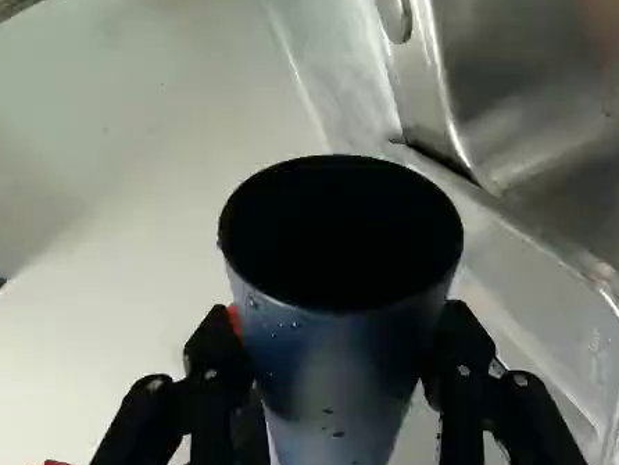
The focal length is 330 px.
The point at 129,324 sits 20 inches from the camera.
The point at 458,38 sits 10 inches from the camera.
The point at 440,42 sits 10 inches from the camera.
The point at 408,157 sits 14 inches from the camera.
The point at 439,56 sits 10 inches from the camera.
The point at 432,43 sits 10 inches from the camera.
